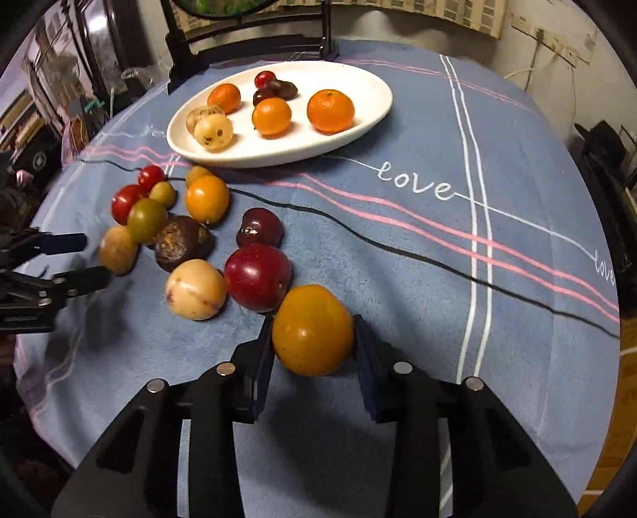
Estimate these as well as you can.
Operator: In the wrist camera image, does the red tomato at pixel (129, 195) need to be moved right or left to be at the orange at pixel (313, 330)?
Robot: right
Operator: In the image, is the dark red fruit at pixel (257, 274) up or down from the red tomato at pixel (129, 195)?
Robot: down
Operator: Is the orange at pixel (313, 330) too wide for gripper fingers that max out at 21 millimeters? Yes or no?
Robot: yes
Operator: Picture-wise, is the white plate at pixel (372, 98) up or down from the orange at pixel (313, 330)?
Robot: up
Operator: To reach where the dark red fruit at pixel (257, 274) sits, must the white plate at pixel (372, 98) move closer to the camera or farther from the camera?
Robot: closer
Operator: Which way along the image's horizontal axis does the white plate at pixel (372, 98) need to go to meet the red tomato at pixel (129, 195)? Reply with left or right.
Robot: left
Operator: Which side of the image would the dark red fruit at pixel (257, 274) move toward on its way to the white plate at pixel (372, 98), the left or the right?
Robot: right
